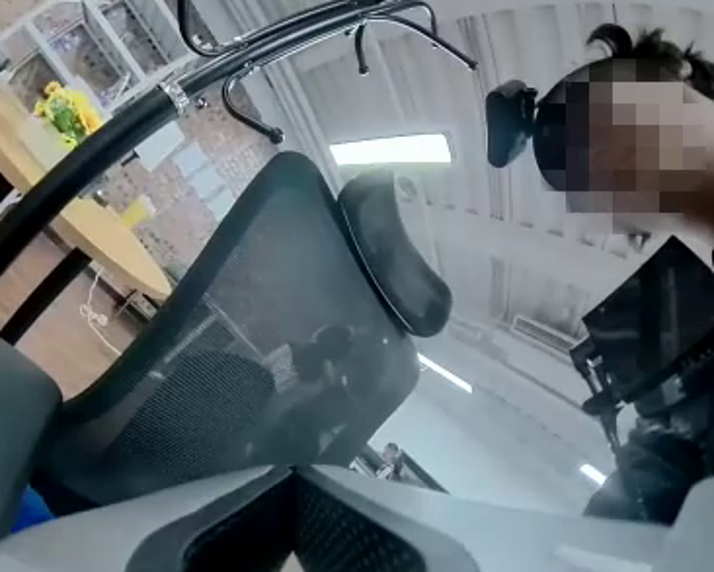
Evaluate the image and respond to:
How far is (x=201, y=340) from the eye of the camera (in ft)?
0.949

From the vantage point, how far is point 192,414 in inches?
11.17

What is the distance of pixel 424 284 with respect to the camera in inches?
23.32

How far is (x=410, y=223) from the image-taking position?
2864 millimetres

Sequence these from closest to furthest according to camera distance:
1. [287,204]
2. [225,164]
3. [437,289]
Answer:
1. [287,204]
2. [437,289]
3. [225,164]

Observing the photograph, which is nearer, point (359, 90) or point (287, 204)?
point (287, 204)

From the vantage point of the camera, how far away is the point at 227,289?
311 mm

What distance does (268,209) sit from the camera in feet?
1.140

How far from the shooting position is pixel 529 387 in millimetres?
2786

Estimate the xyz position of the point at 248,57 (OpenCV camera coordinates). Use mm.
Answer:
(-124, -305, 322)

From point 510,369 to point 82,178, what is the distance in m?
3.362

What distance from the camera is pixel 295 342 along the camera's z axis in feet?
1.308

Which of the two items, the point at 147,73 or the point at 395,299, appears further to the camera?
the point at 147,73

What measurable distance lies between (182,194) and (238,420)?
260.5 centimetres

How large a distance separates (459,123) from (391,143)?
0.566 meters

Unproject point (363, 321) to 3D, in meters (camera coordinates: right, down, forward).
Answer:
(0.012, 0.059, 0.502)

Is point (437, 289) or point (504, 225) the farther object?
point (504, 225)

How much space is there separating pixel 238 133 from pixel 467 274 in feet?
8.303

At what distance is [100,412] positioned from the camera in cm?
20.7

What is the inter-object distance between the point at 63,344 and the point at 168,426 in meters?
1.494

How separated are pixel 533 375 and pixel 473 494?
1725 millimetres

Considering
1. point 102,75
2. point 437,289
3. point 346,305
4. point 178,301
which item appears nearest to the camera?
point 178,301

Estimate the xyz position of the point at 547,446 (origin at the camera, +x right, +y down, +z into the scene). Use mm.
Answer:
(2298, 1760, 3009)
